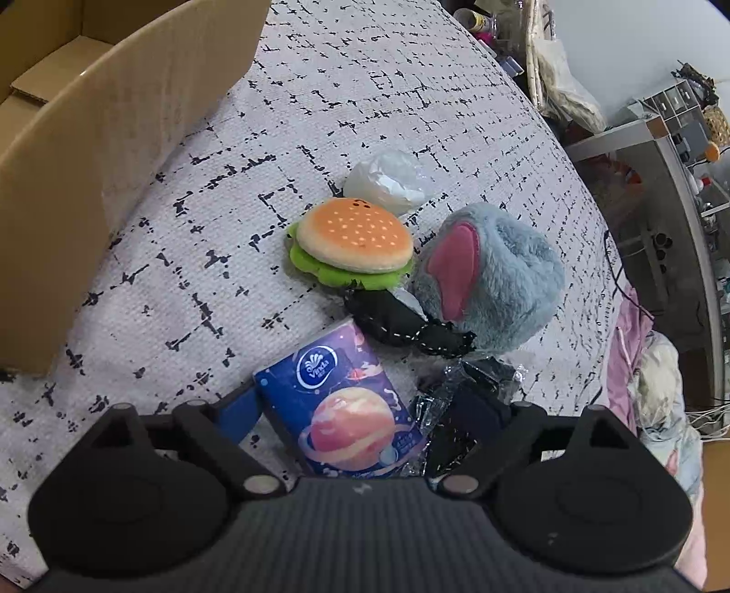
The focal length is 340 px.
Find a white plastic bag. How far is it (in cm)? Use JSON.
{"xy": [391, 179], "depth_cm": 16.9}
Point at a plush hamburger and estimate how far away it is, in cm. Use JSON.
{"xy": [346, 239], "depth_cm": 15.3}
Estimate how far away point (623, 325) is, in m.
0.471
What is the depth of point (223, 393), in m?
0.130
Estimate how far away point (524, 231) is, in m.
0.177
